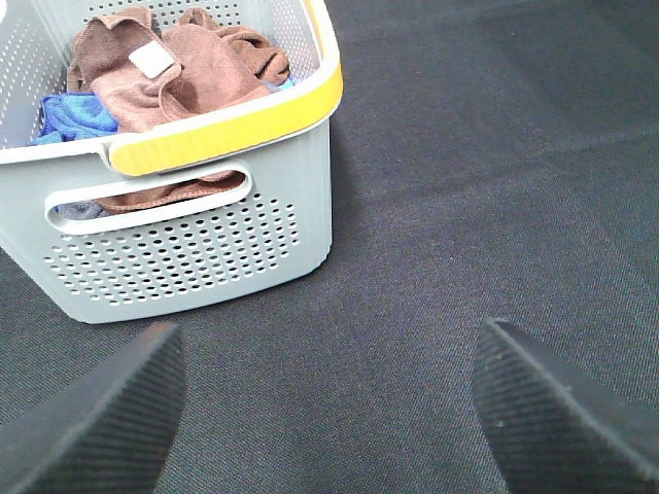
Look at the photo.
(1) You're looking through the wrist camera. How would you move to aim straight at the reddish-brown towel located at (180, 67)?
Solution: left by 13 centimetres, up by 4 centimetres
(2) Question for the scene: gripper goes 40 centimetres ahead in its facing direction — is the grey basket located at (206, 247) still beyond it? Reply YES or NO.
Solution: NO
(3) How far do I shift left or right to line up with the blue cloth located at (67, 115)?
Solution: left by 23 centimetres
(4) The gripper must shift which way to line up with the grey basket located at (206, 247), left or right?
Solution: left
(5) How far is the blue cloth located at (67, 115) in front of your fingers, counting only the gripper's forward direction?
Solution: approx. 38 centimetres
